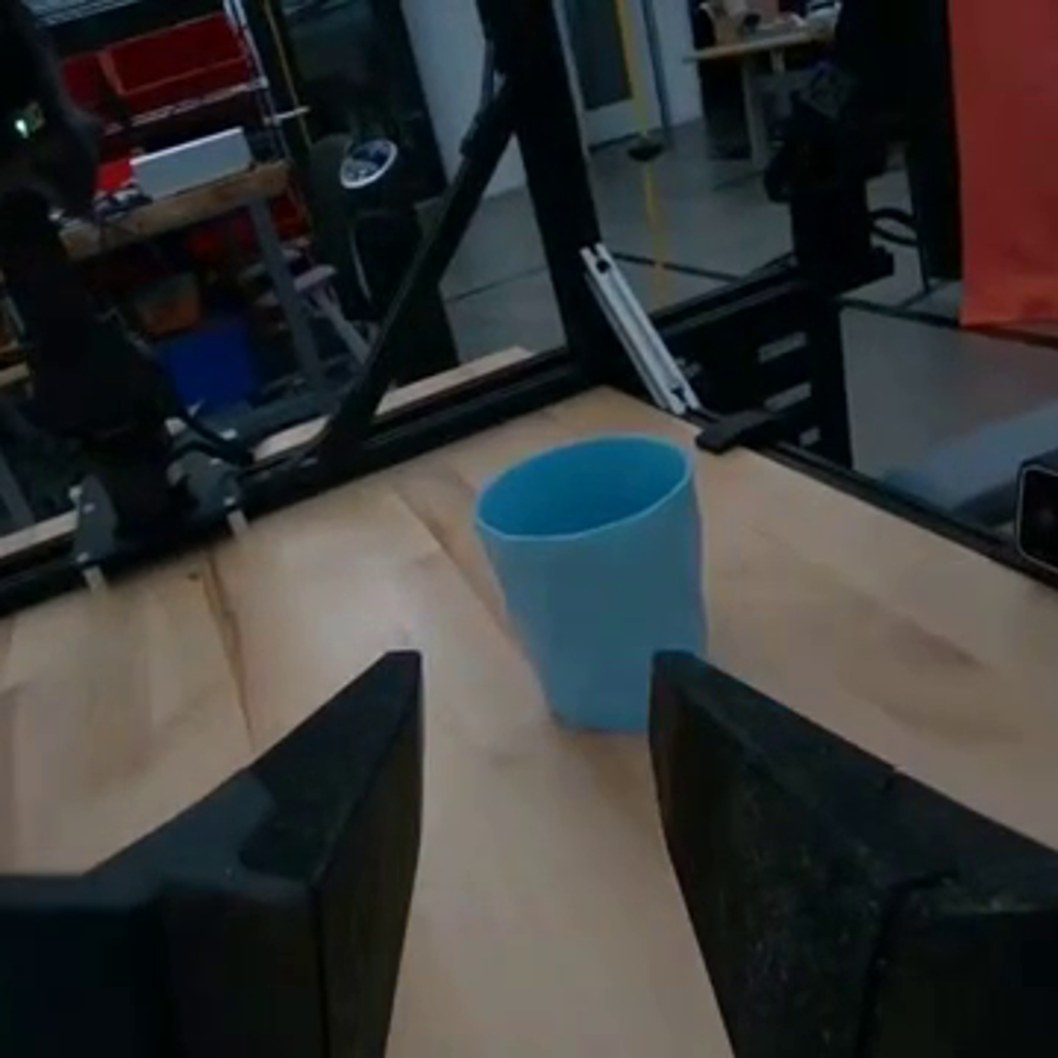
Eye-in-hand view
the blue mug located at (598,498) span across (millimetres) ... 76
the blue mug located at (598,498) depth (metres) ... 0.415
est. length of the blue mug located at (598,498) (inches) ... 4.8
